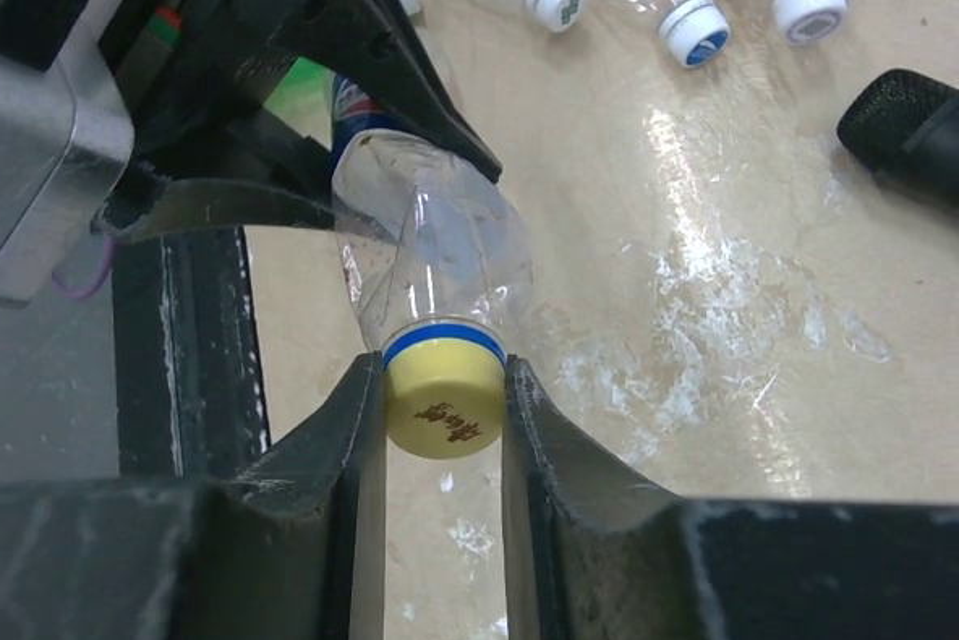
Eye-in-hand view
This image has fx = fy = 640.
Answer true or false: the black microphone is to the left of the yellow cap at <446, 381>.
False.
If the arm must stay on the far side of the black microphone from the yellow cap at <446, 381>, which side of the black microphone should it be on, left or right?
Right.
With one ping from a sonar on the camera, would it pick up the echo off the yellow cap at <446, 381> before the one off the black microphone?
Yes.
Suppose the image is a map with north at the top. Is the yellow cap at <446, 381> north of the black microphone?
No.
